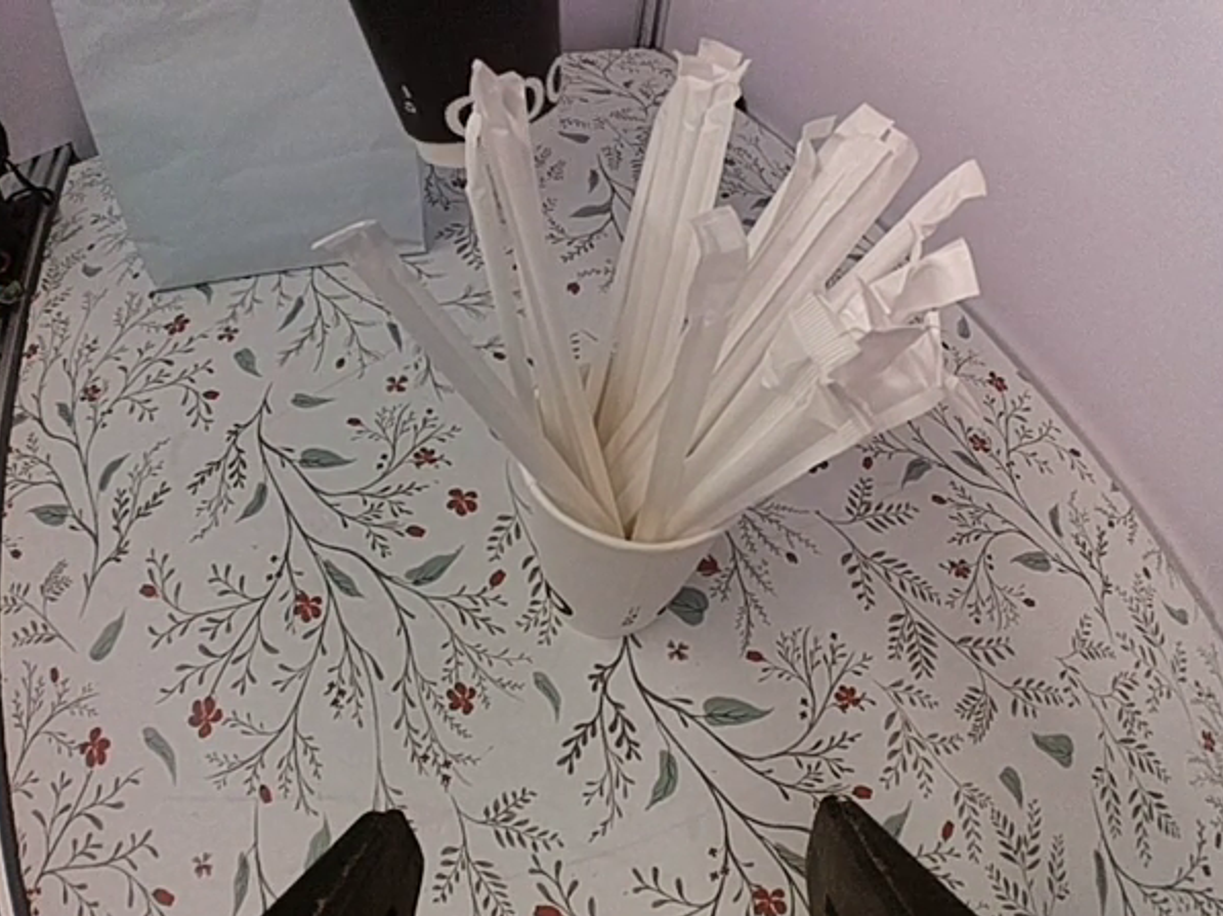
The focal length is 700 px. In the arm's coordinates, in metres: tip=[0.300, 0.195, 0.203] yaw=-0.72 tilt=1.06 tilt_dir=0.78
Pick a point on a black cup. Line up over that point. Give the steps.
Black cup: pixel (433, 62)
Where the gripper would land: (552, 891)
Error right in the image ≈ -0.056 m
Error up in the image ≈ 0.223 m
Image right, in the arm's axes = (cos(yaw), sin(yaw)) = (cos(-0.72), sin(-0.72)) = (0.752, -0.659)
Image up, in the arm's axes = (-sin(yaw), cos(yaw)) = (0.659, 0.752)
Move = error right · image right + error up · image up = -0.056 · (0.752, -0.659) + 0.223 · (0.659, 0.752) = (0.105, 0.205) m
New position = tip + move = (0.300, 0.195) + (0.105, 0.205) = (0.405, 0.400) m
Distance to move = √(0.105² + 0.205²) = 0.230 m
Already lined up (within 0.02 m)? 0.230 ≥ 0.02, so no
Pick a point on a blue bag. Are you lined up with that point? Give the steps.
Blue bag: pixel (228, 123)
Where the gripper would land: (552, 891)
Error right in the image ≈ -0.215 m
Error up in the image ≈ 0.371 m
Image right, in the arm's axes = (cos(yaw), sin(yaw)) = (cos(-0.72), sin(-0.72)) = (0.752, -0.659)
Image up, in the arm's axes = (-sin(yaw), cos(yaw)) = (0.659, 0.752)
Move = error right · image right + error up · image up = -0.215 · (0.752, -0.659) + 0.371 · (0.659, 0.752) = (0.083, 0.421) m
New position = tip + move = (0.300, 0.195) + (0.083, 0.421) = (0.383, 0.616) m
Distance to move = √(0.083² + 0.421²) = 0.429 m
Lined up (within 0.02 m)? 0.429 ≥ 0.02, so no
